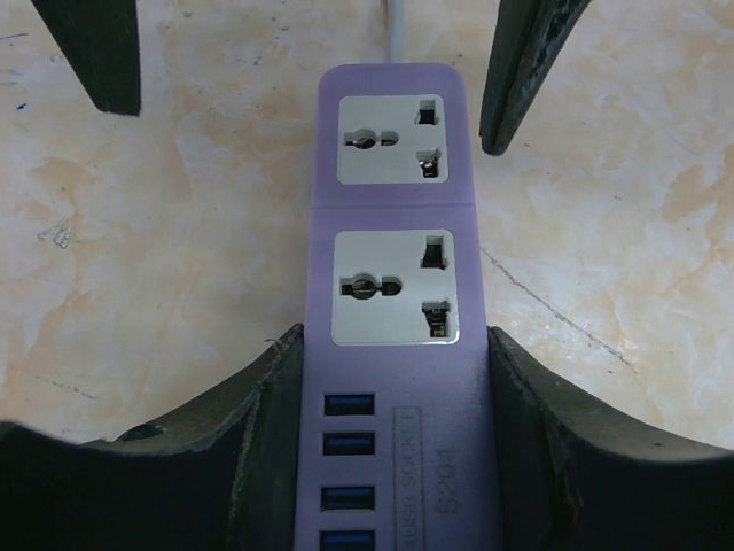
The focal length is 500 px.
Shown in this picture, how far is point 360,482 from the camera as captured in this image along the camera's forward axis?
11.7 cm

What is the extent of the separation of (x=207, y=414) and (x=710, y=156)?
20.5cm

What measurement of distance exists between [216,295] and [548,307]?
0.115m

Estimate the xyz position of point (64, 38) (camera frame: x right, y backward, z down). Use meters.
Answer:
(-0.062, -0.105, -0.049)

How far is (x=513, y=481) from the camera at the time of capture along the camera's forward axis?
10.8 cm

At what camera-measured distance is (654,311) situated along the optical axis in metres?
0.166

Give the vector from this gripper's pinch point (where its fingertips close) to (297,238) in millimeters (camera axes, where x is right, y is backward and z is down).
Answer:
(-34, -31, -33)

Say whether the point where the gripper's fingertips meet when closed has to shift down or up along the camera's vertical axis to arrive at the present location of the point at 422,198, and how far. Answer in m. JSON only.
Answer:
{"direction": "up", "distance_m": 0.042}

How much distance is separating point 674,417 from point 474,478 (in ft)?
0.277

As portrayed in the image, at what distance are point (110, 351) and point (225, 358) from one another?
0.038 m

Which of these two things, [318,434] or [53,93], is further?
[53,93]

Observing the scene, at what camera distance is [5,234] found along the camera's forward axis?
7.27 inches

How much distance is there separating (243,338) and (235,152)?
0.074m

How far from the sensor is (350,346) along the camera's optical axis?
0.129 metres

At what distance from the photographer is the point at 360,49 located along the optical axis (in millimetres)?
210

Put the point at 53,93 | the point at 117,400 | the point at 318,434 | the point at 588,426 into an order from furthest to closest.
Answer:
1. the point at 53,93
2. the point at 117,400
3. the point at 318,434
4. the point at 588,426

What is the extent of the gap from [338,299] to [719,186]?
0.158 metres

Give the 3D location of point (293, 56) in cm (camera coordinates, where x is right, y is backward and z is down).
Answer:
(-3.1, -21.0, -9.2)

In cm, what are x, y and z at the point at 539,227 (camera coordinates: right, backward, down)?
(6.4, -17.9, -1.8)

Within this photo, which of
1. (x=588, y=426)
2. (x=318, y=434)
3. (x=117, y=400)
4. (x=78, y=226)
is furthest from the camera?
(x=78, y=226)

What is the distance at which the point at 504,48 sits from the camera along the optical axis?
0.111 m

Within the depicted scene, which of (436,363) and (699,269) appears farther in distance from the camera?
(699,269)

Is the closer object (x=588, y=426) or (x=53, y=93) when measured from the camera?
(x=588, y=426)

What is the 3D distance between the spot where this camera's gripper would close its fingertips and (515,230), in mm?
65

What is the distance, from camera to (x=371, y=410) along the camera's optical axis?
0.123 m

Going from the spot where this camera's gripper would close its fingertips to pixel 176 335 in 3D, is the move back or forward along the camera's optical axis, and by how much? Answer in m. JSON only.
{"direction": "forward", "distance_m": 0.020}

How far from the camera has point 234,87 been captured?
20.5cm
